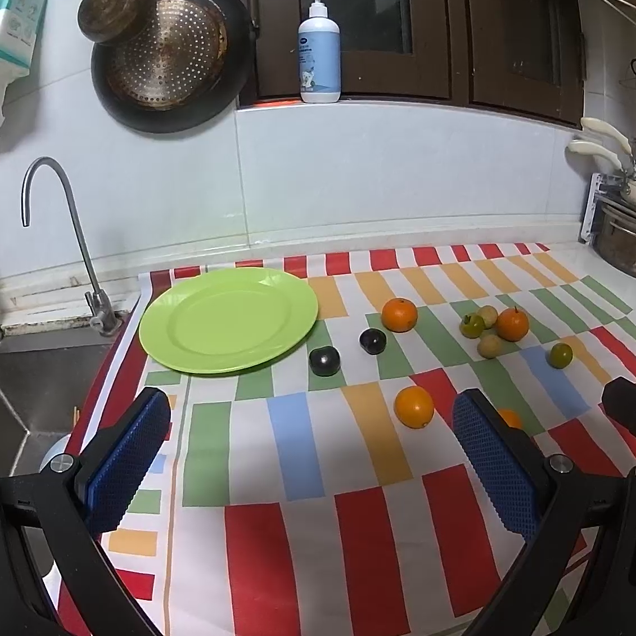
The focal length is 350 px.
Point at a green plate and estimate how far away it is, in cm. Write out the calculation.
Location: (225, 320)
Opposite edges: (140, 342), (316, 298)
Span in pixels = √((316 − 140)² + (342 − 298)²) = 181 px
True span ≈ 21.8 cm
Depth = focal length × true span / span in pixels = 350 × 21.8 / 181 = 42.2 cm
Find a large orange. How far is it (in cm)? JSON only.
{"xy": [513, 323], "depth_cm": 34.4}
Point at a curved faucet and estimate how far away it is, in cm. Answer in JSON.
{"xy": [104, 320], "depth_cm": 41.0}
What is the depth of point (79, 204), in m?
0.435
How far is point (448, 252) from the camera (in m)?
0.551
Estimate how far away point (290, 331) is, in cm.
37.6
